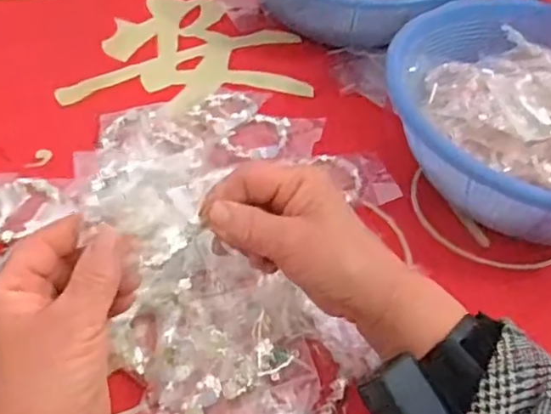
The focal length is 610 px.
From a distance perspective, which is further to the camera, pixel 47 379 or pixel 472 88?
pixel 472 88

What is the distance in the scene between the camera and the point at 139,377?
0.372 metres

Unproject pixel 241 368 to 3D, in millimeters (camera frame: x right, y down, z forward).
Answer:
(-20, 98, 373)

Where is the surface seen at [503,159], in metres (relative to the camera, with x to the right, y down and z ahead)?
(0.168, -0.035, 0.446)

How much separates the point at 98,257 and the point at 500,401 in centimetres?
21.2

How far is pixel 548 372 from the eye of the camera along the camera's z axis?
310 millimetres

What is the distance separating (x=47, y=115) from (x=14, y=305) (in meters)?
0.308

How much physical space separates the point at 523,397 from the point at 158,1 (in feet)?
1.835

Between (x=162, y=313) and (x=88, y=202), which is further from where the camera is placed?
(x=162, y=313)

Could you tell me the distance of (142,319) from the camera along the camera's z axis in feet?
1.291

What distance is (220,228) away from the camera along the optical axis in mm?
337

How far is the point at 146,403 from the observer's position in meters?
0.360

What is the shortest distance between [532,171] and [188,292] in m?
0.260

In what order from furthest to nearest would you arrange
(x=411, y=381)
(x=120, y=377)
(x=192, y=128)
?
1. (x=192, y=128)
2. (x=120, y=377)
3. (x=411, y=381)

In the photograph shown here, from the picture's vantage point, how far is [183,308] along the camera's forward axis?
0.398 metres

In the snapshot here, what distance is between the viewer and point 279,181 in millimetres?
340

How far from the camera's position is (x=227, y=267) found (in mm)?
420

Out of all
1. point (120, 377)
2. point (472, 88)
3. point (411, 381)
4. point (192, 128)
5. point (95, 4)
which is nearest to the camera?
point (411, 381)

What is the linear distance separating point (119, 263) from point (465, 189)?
0.815 ft

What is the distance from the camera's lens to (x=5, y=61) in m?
0.592

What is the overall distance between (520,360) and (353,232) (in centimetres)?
10.6

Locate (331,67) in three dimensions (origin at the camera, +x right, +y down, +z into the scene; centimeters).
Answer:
(5.6, -13.8, 59.8)
